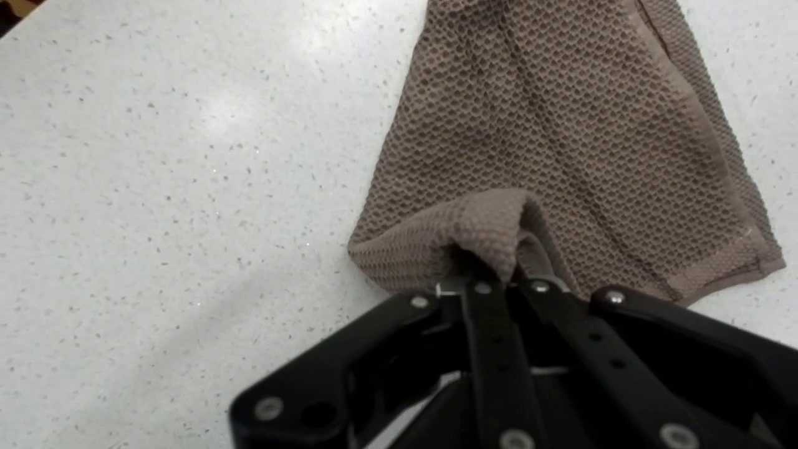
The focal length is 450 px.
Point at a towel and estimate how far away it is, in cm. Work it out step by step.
Location: (561, 125)
Endpoints: (385, 138), (741, 156)
Size in the image = √((741 − 385)² + (156 − 138)²) = 356 px
True size ≈ 21.1 cm
Distance from the camera = focal length × true size / size in the image = 450 × 21.1 / 356 = 26.7 cm
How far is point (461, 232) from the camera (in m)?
0.152
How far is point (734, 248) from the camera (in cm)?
27.3
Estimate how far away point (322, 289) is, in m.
0.272
